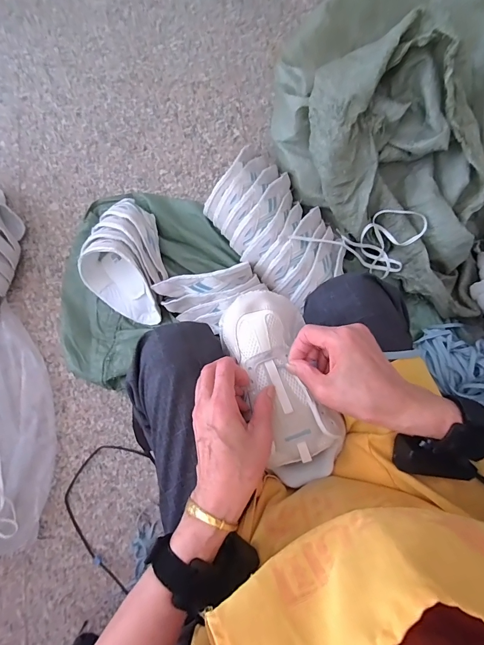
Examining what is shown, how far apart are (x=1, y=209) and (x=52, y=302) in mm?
258

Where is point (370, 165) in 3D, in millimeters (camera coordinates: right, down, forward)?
(270, -329, 716)

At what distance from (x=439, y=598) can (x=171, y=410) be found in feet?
0.926

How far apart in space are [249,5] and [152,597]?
1382 millimetres

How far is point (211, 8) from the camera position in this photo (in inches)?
39.71

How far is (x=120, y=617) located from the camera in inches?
10.61

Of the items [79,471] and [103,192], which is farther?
[103,192]

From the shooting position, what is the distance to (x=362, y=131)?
2.323ft

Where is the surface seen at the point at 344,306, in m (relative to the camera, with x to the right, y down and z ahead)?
(0.119, -0.018, 0.399)

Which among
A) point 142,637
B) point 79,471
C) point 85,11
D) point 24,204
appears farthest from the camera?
point 85,11

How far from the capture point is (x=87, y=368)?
77.1 centimetres

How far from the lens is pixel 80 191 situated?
0.903 meters

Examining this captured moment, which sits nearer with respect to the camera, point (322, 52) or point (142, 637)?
point (142, 637)

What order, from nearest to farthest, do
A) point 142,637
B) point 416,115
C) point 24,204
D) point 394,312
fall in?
point 142,637 < point 394,312 < point 416,115 < point 24,204

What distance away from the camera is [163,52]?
982mm

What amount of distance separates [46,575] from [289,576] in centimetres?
74.3

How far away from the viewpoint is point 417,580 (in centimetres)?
16.1

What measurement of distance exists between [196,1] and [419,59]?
2.468 ft

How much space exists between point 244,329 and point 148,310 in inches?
19.17

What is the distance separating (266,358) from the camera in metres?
0.383

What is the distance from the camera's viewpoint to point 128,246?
73.9 cm

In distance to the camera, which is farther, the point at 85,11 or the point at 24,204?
the point at 85,11

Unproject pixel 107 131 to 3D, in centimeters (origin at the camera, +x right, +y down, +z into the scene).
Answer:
(-37.0, -52.4, 93.8)
